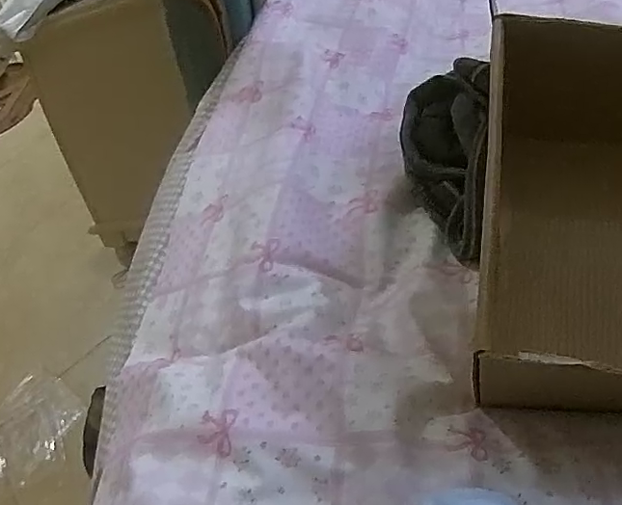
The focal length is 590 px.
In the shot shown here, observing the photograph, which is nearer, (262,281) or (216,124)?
(262,281)

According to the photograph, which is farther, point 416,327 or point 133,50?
point 133,50

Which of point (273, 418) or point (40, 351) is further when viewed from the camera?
point (40, 351)

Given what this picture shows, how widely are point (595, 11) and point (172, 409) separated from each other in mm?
639

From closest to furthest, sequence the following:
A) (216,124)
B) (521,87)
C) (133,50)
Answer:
(521,87)
(216,124)
(133,50)

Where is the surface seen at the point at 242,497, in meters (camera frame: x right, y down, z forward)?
(-0.036, 0.113, 0.263)

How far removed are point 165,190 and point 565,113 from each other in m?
0.323

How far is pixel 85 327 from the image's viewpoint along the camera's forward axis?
1135 mm

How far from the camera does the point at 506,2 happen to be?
2.355 ft

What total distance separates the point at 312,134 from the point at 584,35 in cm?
23.3

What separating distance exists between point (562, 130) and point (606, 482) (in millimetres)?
218

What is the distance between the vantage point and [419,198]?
40.3cm

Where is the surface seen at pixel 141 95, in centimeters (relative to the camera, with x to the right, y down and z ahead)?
(-27.0, -25.0, 88.6)

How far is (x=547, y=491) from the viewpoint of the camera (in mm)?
231

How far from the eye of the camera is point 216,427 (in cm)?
29.0

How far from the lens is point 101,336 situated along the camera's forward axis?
1.103m

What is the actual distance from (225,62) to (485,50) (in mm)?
272

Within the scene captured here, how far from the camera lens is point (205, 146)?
1.630ft

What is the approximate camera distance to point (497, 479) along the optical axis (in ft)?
0.784

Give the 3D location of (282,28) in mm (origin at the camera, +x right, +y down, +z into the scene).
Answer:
(-37, -222, 560)

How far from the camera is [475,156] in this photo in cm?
36.9

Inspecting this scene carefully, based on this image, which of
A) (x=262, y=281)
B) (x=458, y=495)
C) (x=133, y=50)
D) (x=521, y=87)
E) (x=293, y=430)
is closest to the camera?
(x=458, y=495)

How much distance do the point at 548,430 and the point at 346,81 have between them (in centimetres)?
37.2
